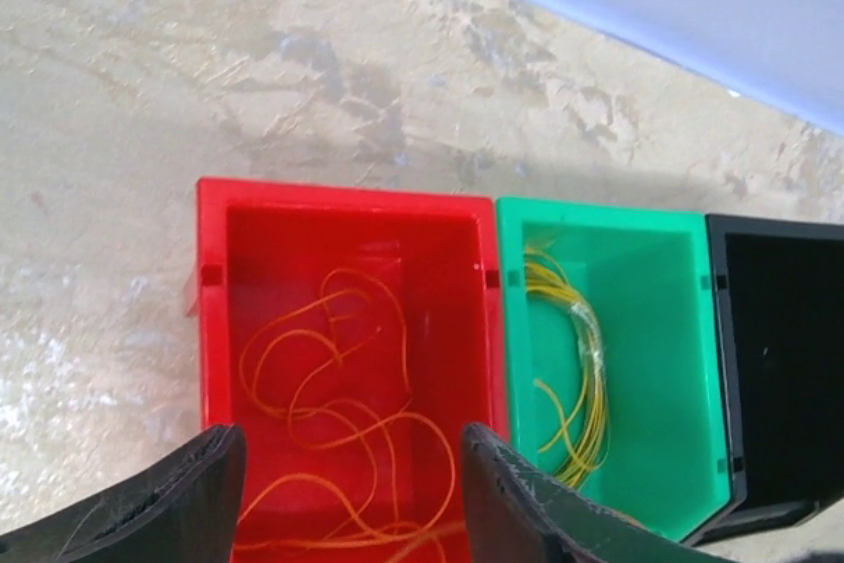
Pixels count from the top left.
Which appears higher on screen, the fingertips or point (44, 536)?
The fingertips are higher in the frame.
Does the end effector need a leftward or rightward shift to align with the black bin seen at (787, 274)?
From what I can see, right.
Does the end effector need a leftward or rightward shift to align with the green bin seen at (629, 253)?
From what I can see, right.
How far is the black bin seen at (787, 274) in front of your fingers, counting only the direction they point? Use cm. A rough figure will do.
19 centimetres in the pointing direction.
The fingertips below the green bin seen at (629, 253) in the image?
Yes.
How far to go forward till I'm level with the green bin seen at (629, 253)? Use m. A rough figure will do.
0.17 metres along the approach axis.
